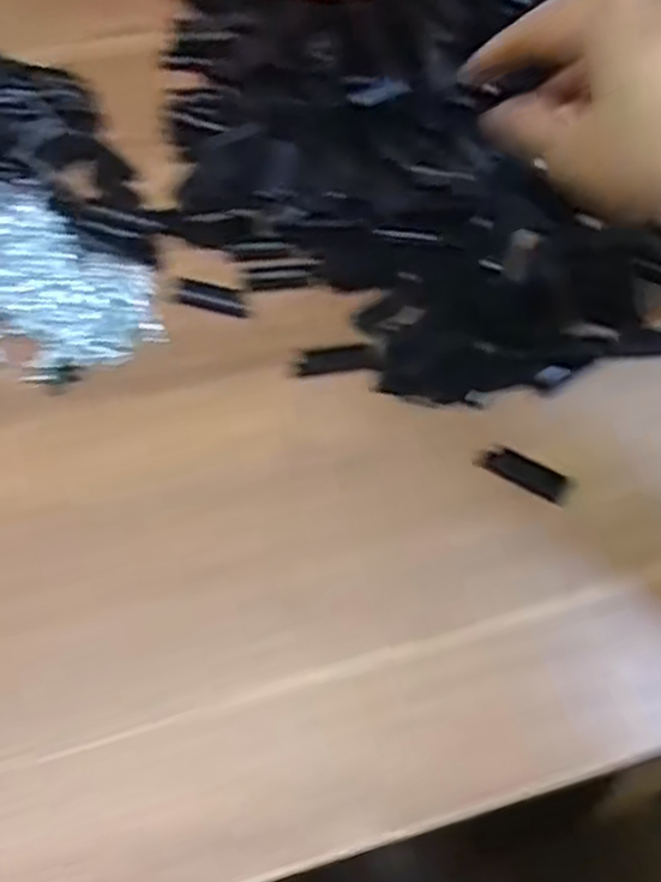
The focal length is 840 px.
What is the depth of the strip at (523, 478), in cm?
33.6
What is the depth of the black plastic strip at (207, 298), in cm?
37.4
